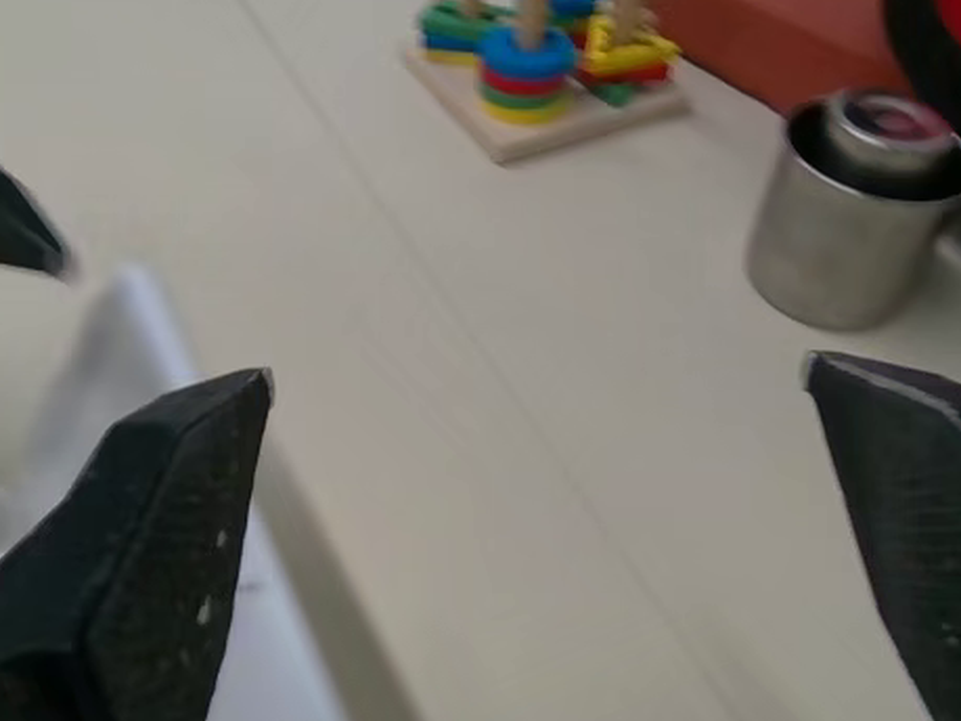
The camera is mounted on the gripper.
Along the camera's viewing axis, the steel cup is 12.6 inches out.
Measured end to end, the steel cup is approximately 4.0 inches.
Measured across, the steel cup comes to 2.8 inches.
